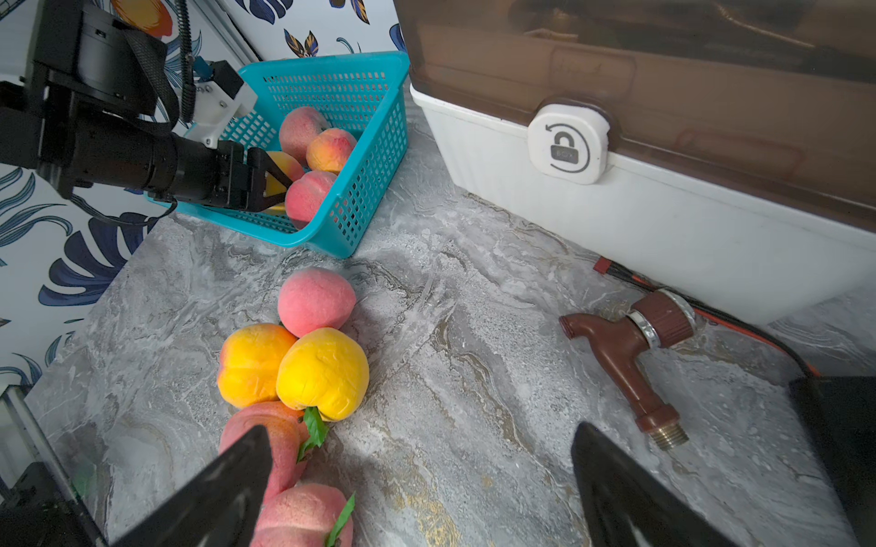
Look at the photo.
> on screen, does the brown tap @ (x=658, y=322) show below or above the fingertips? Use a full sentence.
In the image, the brown tap @ (x=658, y=322) is above the fingertips.
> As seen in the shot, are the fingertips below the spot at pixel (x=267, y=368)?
Yes.
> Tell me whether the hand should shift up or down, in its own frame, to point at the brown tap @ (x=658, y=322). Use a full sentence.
In the gripper's own frame, pointing straight at the brown tap @ (x=658, y=322) requires the gripper to move down.
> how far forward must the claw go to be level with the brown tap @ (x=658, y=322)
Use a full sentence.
The axial distance from the jaws to the brown tap @ (x=658, y=322) is 12.5 cm.
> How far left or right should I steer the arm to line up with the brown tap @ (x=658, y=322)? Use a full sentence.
The lateral shift required before the jaws line up with the brown tap @ (x=658, y=322) is 17.2 cm right.
